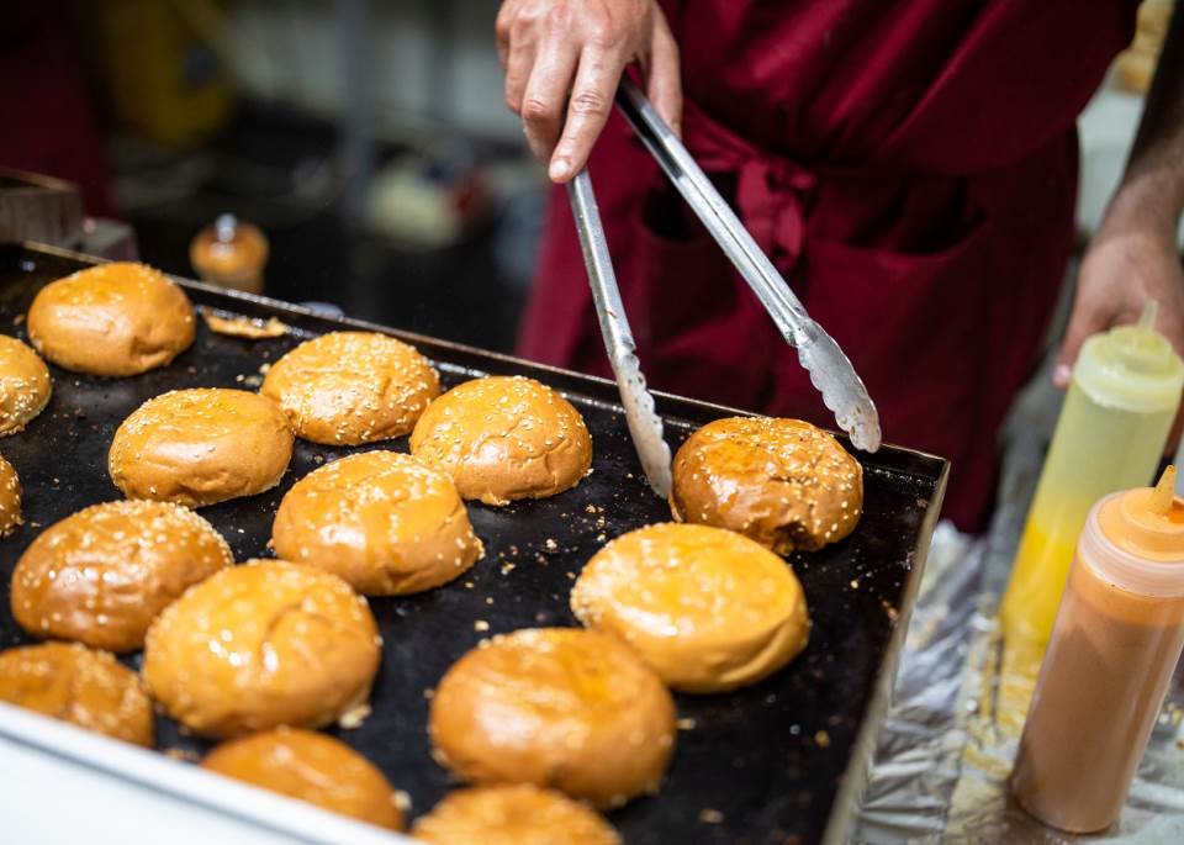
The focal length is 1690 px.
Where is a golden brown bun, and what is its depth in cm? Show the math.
Location: (556, 714)
Endpoints: (433, 700), (672, 729)
Size in pixels = √((672 − 433)² + (729 − 700)²) = 241 px
Actual size ≈ 10.9 cm
Depth = focal length × actual size ÷ size in pixels = 1690 × 10.9 ÷ 241 = 76.4 cm
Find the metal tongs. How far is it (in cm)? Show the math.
Location: (752, 273)
Endpoints: (619, 88), (867, 450)
Size in pixels = √((867 − 619)² + (450 − 88)²) = 439 px
Actual size ≈ 23.6 cm
Depth = focal length × actual size ÷ size in pixels = 1690 × 23.6 ÷ 439 = 90.9 cm
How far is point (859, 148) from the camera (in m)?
1.145
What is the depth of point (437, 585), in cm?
87.3
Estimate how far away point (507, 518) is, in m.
0.927
